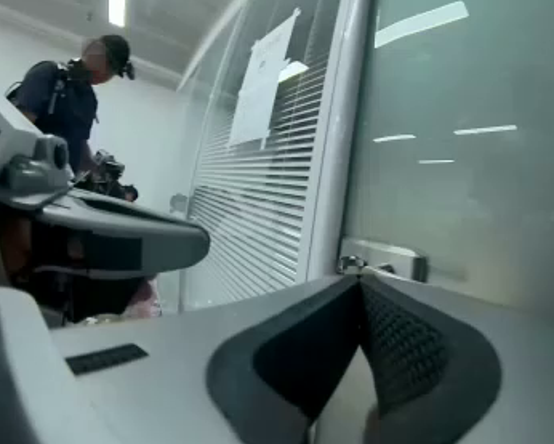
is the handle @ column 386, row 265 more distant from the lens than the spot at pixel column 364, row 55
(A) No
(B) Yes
A
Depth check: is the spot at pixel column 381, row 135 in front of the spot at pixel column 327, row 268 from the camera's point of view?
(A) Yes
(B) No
A
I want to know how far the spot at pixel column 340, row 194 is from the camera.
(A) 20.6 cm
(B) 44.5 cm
B
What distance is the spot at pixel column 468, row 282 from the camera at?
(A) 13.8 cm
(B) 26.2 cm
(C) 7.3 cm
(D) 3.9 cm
B
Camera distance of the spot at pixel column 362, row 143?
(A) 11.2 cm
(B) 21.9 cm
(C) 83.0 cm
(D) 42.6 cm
D
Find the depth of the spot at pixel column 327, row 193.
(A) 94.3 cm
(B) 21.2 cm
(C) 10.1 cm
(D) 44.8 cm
D
